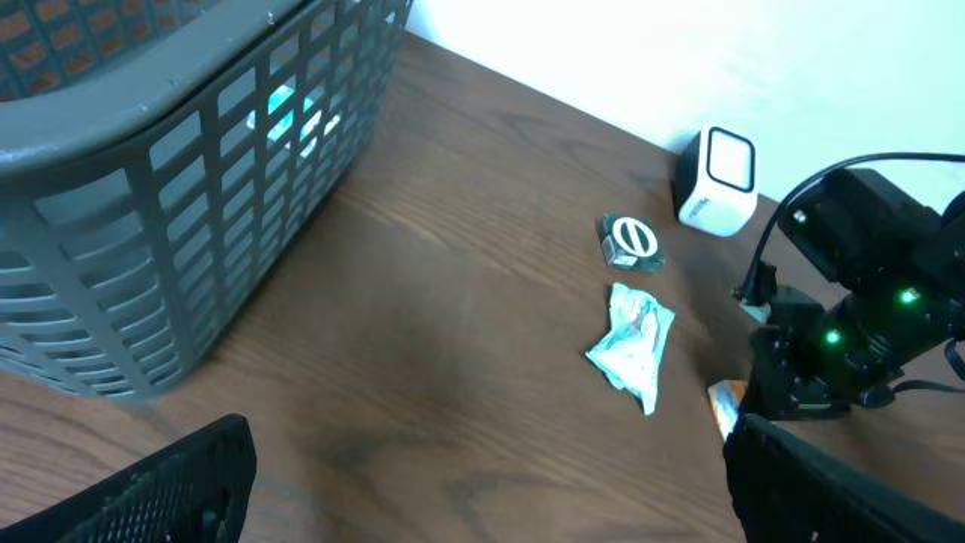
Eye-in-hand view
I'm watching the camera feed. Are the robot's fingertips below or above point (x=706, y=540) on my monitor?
above

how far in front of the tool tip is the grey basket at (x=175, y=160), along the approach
around 10.8 cm

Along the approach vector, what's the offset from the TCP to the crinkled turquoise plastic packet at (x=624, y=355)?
around 29.5 cm

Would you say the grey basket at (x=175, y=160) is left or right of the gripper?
left

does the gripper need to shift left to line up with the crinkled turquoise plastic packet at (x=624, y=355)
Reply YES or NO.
NO

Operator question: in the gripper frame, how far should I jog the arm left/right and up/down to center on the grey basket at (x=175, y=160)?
left: 11.4 cm; up: 3.0 cm

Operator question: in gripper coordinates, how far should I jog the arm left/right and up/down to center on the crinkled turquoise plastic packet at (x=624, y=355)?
right: 12.6 cm; down: 19.1 cm

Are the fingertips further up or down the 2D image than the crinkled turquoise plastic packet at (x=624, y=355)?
down

